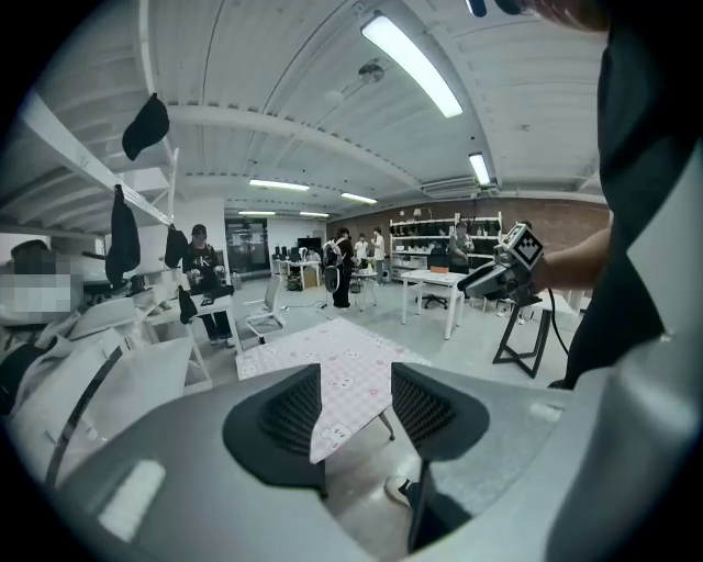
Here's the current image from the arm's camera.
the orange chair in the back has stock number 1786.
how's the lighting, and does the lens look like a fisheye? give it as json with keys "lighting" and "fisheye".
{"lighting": "bright indoor", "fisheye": true}

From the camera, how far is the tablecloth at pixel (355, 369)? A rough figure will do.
64 centimeters

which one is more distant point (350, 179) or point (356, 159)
point (350, 179)

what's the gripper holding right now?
it isn't holding anything, its jaws are open and empty.

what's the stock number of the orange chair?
the orange chair's stock number is 1786.

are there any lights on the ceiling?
yes, there are several long bright lights up there.

